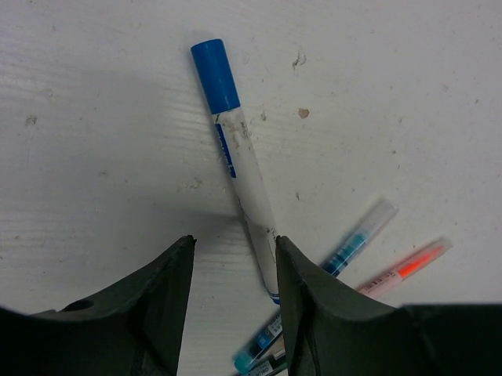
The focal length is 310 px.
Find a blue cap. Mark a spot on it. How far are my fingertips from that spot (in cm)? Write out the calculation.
Where the fingertips would meet: at (238, 240), depth ≈ 14.8 cm
Blue cap: at (209, 55), depth ≈ 13.3 cm
Ahead = object depth − fingertip depth = 13.3 − 14.8 = -1.5 cm
Right of the fingertips ≈ -1.2 cm
Down from the fingertips ≈ -8.4 cm
Distance = √(ahead² + right² + down²) = √((-1.5)² + (-1.2)² + (-8.4)²) = 8.6 cm
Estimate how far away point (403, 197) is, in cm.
20.7
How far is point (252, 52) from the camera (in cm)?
15.1
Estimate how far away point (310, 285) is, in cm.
8.5
